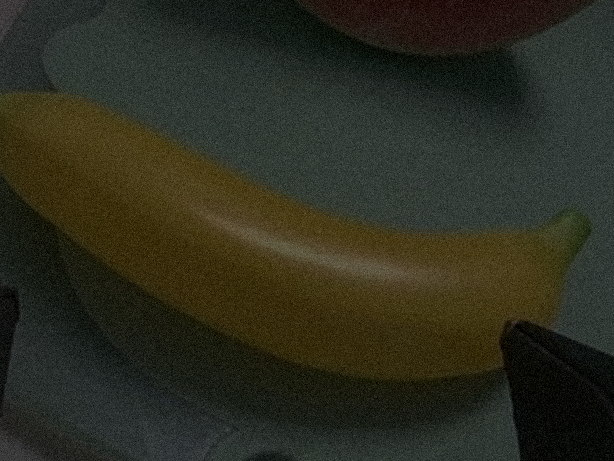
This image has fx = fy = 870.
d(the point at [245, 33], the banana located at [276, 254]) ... 11 cm
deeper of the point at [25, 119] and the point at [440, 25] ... the point at [440, 25]
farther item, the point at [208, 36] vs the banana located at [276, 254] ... the point at [208, 36]
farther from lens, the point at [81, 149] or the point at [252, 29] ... the point at [252, 29]
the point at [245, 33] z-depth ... 29 cm
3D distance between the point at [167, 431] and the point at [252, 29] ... 15 cm
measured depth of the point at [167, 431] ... 20 cm
